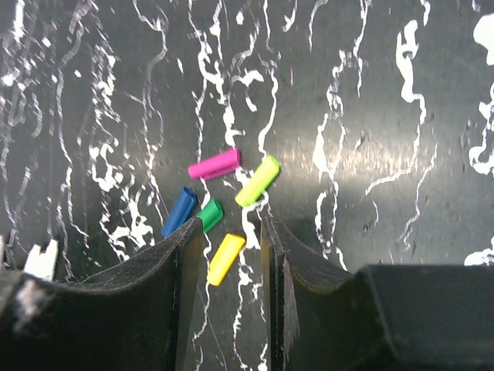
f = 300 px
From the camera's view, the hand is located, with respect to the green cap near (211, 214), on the right.
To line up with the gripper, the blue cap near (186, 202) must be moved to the right in this image.
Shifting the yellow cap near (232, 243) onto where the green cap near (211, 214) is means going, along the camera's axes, 1.6 cm to the left, 2.1 cm up and 0.4 cm forward.
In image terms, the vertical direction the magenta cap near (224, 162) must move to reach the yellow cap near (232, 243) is down.
